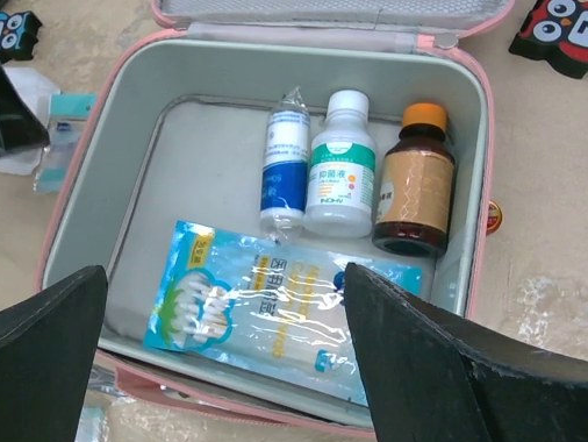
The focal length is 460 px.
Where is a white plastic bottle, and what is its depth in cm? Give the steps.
Position in the image: (342, 156)
Edge pixels: (336, 236), (345, 91)
Size in the image = √((345 − 336)² + (236 − 91)²) = 145 px
Real size ≈ 10.3 cm
Distance from the camera = focal length × real size / size in the image = 460 × 10.3 / 145 = 32.7 cm
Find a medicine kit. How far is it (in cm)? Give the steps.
Position in the image: (265, 15)
Edge pixels: (80, 141), (488, 192)
Size in the image = √((488 − 80)² + (192 − 141)²) = 411 px
Real size ≈ 25.5 cm
Distance from the camera = focal length × real size / size in the image = 460 × 25.5 / 411 = 28.5 cm
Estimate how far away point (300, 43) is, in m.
0.300
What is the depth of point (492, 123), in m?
0.248
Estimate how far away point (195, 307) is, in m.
0.320
